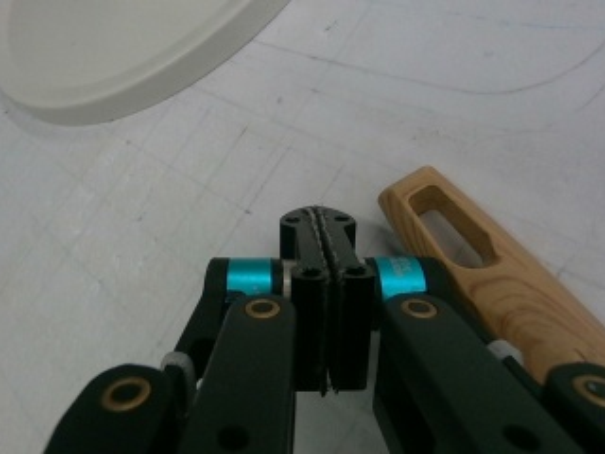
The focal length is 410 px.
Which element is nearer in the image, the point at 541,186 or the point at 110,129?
the point at 541,186

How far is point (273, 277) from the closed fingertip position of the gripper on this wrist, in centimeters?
3.3

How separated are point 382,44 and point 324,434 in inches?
4.38

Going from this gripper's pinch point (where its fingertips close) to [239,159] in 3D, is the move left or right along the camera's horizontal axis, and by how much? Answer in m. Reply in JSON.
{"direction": "left", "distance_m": 0.021}

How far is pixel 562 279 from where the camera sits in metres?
0.09

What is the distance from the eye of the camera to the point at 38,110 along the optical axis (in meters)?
0.17

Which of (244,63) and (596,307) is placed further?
(244,63)

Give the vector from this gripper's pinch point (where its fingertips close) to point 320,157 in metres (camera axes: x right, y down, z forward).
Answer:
(0.005, -0.027, 0.010)

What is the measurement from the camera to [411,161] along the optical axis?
0.11m

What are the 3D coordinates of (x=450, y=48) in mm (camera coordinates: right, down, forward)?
(42, -51, 120)

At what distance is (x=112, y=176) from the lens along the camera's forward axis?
153mm

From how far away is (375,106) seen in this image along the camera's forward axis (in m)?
0.12

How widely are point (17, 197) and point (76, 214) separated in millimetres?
42

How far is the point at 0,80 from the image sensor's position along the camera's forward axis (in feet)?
0.62

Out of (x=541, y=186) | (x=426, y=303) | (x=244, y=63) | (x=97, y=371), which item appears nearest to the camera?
(x=426, y=303)

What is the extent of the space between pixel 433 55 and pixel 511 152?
0.04 metres

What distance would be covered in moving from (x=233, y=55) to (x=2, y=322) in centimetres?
13.3

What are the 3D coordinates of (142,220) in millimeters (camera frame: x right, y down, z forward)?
(-56, -2, 139)

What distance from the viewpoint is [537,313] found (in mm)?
71

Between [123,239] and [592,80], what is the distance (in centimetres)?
14.2

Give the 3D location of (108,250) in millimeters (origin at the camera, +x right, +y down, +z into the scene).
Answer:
(-68, 8, 140)

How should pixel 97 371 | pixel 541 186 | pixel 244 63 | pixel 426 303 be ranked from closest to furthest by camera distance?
pixel 426 303
pixel 541 186
pixel 97 371
pixel 244 63

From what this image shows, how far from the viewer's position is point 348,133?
0.399 ft

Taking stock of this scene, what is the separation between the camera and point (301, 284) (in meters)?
0.07

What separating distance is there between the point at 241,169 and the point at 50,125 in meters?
0.11

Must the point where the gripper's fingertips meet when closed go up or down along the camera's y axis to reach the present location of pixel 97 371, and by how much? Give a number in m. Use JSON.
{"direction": "down", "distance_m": 0.039}
